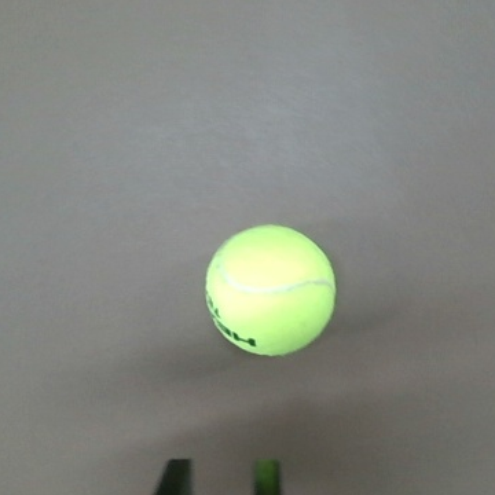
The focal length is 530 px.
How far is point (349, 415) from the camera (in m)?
0.300
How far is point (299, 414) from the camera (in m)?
0.301
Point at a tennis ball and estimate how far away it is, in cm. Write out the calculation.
Position in the image: (270, 289)
Edge pixels: (270, 226), (270, 355)
Size in pixels = 355 - 226 = 129 px
Physical size: about 6.1 cm
Distance from the camera = focal length * physical size / size in pixels = 530 * 6.1 / 129 = 25.1 cm
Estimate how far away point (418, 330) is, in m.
0.294
